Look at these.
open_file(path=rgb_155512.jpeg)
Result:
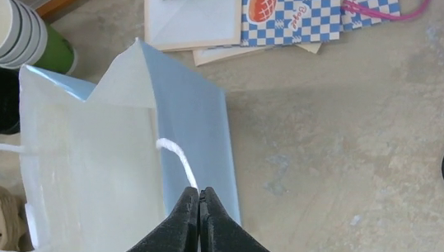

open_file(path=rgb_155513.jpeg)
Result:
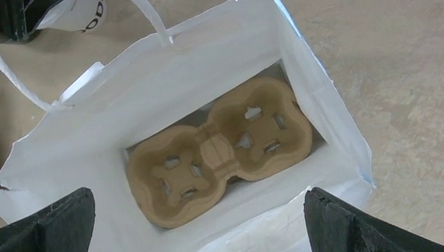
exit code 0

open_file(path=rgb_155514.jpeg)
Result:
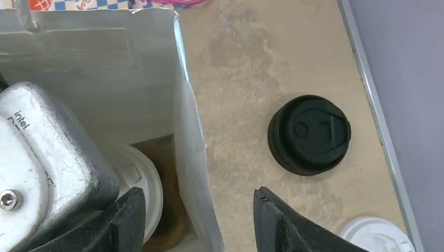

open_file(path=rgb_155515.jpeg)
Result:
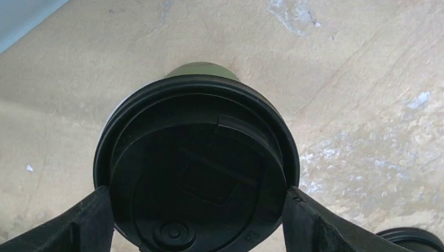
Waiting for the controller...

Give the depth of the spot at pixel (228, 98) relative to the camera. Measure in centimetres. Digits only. 13.7
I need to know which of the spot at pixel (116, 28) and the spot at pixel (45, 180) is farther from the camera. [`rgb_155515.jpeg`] spot at pixel (45, 180)
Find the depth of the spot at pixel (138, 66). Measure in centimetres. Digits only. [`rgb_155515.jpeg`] 25.0
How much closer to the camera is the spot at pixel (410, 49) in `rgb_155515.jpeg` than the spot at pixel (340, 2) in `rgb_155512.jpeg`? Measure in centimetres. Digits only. 23.8
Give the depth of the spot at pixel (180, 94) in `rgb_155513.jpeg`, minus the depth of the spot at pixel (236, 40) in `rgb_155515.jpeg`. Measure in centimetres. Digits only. 8.4
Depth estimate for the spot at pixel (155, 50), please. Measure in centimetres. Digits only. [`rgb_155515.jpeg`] 24.7
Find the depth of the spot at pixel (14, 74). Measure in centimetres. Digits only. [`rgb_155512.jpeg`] 47.1
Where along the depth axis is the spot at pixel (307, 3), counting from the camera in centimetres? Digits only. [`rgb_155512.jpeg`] 49.3
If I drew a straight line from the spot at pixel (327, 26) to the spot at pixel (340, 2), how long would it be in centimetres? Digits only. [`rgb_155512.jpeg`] 3.8
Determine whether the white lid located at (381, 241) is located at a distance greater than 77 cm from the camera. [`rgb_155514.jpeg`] No.
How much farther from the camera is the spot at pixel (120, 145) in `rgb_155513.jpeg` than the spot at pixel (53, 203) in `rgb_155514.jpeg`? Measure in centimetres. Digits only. 30.0
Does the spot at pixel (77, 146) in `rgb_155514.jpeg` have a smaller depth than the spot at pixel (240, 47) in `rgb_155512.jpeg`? Yes.
